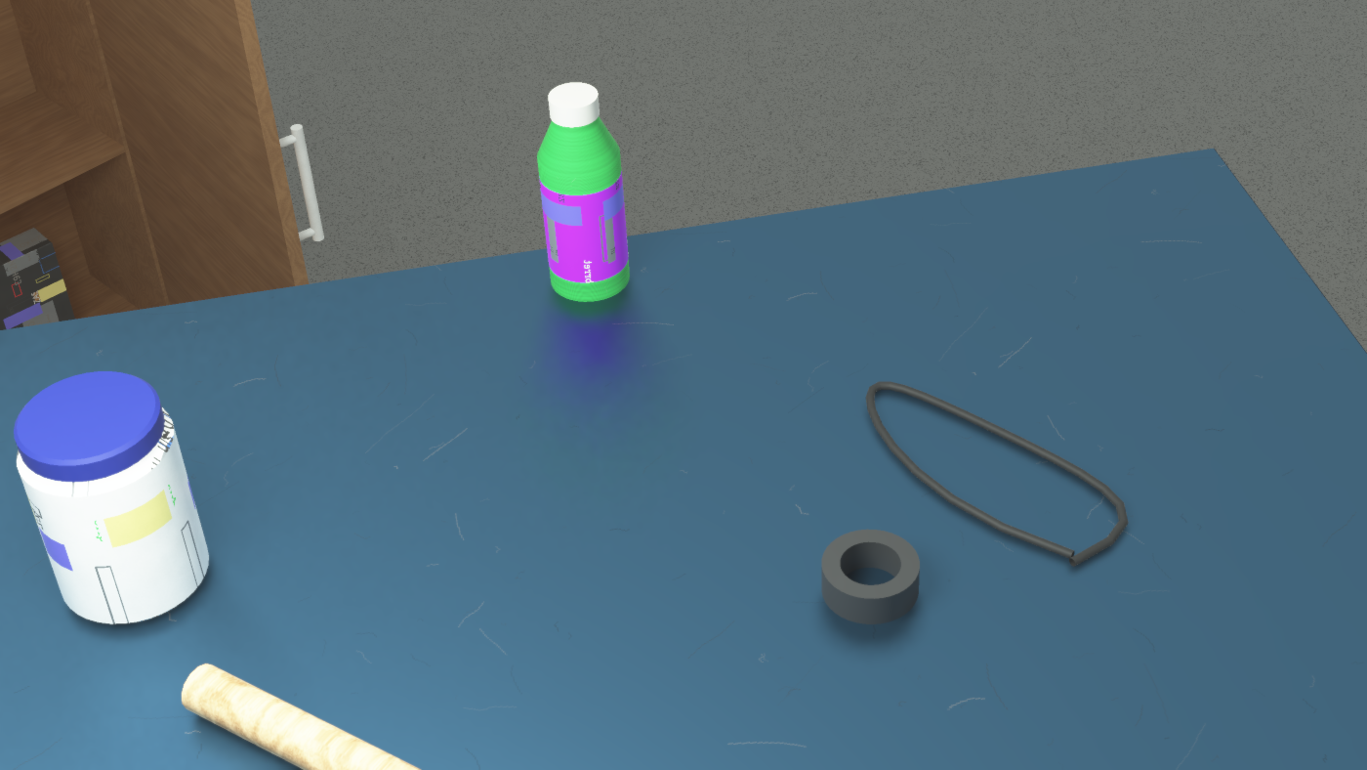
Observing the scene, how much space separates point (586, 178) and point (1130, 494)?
37.2 cm

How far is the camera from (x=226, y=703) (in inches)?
38.61

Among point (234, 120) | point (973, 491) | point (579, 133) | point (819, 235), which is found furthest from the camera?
point (234, 120)

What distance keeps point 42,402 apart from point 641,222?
76.15 inches

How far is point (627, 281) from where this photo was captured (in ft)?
4.169

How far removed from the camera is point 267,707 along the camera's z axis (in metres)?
0.974

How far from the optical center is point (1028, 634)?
1.023 metres

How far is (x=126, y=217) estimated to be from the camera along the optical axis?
88.67 inches

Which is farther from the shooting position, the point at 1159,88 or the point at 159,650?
the point at 1159,88

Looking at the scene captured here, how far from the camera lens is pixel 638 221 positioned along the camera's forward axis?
2.921 metres

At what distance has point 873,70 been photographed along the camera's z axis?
321.9 centimetres

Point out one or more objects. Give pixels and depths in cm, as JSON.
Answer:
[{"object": "jar", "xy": [110, 496], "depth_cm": 99.6}]

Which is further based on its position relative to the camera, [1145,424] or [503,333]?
[503,333]

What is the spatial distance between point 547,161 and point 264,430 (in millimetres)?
234

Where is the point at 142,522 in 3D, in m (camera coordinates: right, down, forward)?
(-0.277, 0.070, 1.015)

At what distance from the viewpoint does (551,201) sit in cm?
121.9

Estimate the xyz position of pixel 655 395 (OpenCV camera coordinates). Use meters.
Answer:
(-0.017, 0.006, 1.185)

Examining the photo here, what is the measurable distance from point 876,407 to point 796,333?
8.5 cm
